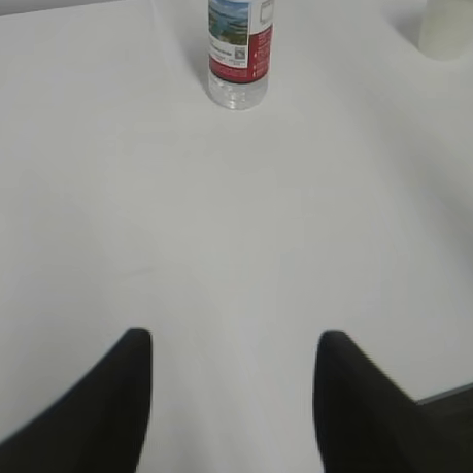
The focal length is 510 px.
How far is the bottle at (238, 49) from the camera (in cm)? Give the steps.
Actual span ≈ 5.6 cm
Edges: (209, 49), (269, 49)
Span in pixels = 269 − 209 = 60 px
Distance = focal length × actual span ÷ span in pixels = 510 × 5.6 ÷ 60 = 47.6 cm
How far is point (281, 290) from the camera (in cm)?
38.2
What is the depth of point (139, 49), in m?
0.583
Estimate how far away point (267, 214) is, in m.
0.428
